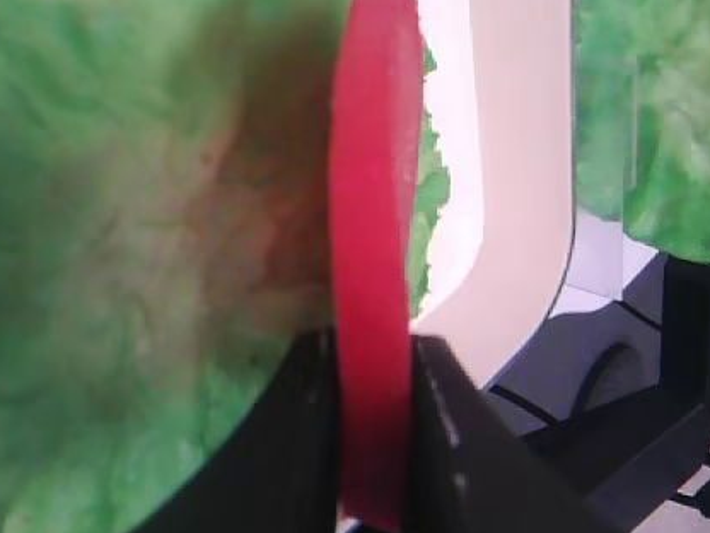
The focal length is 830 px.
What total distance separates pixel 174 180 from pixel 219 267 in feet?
0.066

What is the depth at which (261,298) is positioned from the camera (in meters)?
0.156

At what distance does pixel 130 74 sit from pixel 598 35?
16.5 cm

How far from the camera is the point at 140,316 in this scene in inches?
5.40

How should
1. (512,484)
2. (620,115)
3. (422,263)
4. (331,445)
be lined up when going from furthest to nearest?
(620,115), (422,263), (331,445), (512,484)

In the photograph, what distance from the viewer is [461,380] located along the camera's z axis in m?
0.102

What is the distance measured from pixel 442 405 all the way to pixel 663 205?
209 mm

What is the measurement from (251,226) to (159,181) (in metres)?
0.022

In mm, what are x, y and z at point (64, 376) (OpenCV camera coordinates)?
(-44, 16, 130)

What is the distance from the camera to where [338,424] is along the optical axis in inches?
4.14

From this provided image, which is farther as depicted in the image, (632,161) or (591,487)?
(591,487)

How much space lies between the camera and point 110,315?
13.2 cm

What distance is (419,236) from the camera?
181mm

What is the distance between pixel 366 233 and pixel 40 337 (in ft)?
0.189

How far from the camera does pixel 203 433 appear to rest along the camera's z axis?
0.158m

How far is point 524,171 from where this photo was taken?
23.4cm

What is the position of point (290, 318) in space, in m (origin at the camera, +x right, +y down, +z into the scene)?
(-0.012, 0.010, 0.164)

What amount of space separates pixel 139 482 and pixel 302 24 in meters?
0.083

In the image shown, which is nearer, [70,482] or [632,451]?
[70,482]

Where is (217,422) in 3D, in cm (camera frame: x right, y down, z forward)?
(-2.5, 2.9, 16.0)

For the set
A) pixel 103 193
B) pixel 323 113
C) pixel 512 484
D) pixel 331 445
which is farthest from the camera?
pixel 323 113

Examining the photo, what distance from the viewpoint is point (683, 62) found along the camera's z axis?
9.65 inches

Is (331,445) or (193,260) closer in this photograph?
(331,445)
